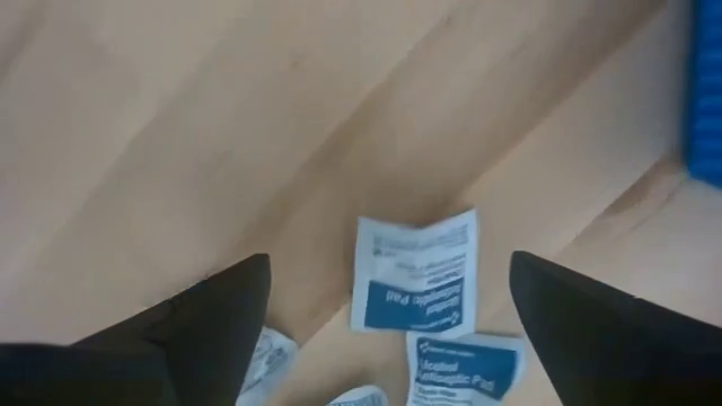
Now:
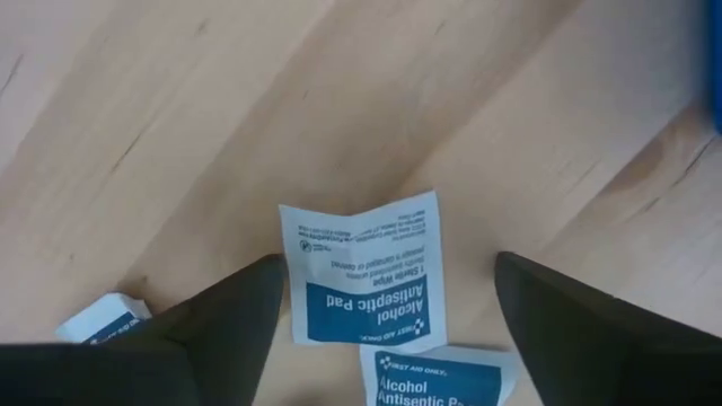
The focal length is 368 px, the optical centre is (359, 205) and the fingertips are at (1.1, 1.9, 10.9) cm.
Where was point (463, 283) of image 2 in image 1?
[490, 283]
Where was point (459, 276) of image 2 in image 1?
[488, 278]
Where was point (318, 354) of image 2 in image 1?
[372, 340]
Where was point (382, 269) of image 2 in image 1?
[435, 271]
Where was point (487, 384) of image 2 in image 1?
[505, 364]
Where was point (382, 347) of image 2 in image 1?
[425, 334]
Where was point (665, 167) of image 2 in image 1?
[649, 197]
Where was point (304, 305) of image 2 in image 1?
[364, 299]
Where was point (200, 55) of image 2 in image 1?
[293, 87]
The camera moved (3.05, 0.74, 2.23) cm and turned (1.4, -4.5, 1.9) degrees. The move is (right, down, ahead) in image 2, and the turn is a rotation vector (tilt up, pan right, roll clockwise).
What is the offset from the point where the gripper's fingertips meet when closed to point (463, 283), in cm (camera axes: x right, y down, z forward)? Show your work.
In image 1: (490, 283)
Lens distortion: small
With the camera's turn undone = (490, 283) rotated by (-1.4, 4.5, -1.9) degrees = (527, 290)
Shift in x = 527 - 463 = 64 px
Pixels from centre = 527 - 359 = 168 px
Depth = (focal length * move right - pixels from centre * move ahead) / shift = (368 * 3.05 - 168 * 2.23) / 64 = (1122.4 - 374.64) / 64 = 747.76 / 64 = 11.7 cm
Right of the camera = (x - centre x) * depth / focal length = (463 - 359) * 11.7 / 368 = 3.3 cm
Down from the camera = (y - centre y) * depth / focal length = (283 - 205) * 11.7 / 368 = 2.5 cm
Offset = (right, down, depth) - fingertips = (3.3, 2.5, 11.7) - (1.1, 1.9, 10.9) = (2.2, 0.6, 0.8) cm
Between the fingers? maybe
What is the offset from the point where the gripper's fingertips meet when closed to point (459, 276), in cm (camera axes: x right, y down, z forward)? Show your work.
In image 1: (488, 278)
Lens distortion: small
With the camera's turn undone = (488, 278) rotated by (-1.4, 4.5, -1.9) degrees = (525, 285)
Shift in x = 525 - 459 = 66 px
Pixels from centre = 525 - 359 = 166 px
Depth = (focal length * move right - pixels from centre * move ahead) / shift = (368 * 3.05 - 166 * 2.23) / 66 = (1122.4 - 370.18) / 66 = 752.22 / 66 = 11.4 cm
Right of the camera = (x - centre x) * depth / focal length = (459 - 359) * 11.4 / 368 = 3.1 cm
Down from the camera = (y - centre y) * depth / focal length = (276 - 205) * 11.4 / 368 = 2.2 cm
Offset = (right, down, depth) - fingertips = (3.1, 2.2, 11.4) - (1.1, 1.9, 10.9) = (2.0, 0.3, 0.5) cm
Between the fingers? maybe
